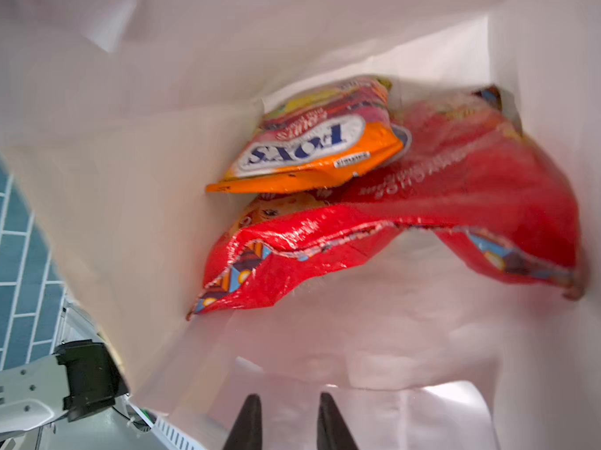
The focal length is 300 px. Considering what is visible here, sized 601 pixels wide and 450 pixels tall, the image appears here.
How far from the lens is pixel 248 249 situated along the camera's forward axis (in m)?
0.167

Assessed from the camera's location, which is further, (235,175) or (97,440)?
(97,440)

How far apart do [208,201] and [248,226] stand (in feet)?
0.158

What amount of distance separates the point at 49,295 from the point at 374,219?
724 millimetres

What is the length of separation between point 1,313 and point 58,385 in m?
0.358

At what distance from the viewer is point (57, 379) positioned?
313 millimetres

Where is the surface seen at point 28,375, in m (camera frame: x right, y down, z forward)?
(-0.289, 0.150, 0.293)

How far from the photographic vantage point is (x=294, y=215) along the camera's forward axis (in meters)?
0.157

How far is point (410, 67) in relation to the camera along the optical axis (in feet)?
0.749

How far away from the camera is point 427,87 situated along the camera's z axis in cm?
23.0

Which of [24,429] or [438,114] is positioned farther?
[24,429]

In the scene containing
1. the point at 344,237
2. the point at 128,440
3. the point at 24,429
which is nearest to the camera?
the point at 344,237

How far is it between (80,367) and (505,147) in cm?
46.7

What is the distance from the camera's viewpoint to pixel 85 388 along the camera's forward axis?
0.336m

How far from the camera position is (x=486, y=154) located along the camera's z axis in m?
0.172

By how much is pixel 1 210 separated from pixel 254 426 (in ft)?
2.188

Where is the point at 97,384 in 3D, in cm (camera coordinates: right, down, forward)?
(-25.6, 18.9, 35.1)

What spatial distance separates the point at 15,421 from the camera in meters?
0.267

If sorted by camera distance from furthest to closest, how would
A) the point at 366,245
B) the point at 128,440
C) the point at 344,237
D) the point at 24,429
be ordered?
1. the point at 128,440
2. the point at 24,429
3. the point at 366,245
4. the point at 344,237

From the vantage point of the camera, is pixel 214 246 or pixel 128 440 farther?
pixel 128 440

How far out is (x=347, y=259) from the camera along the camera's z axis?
17.8 cm

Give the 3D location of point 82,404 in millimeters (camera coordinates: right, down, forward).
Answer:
(-256, 197, 324)

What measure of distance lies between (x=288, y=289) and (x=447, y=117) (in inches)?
5.78
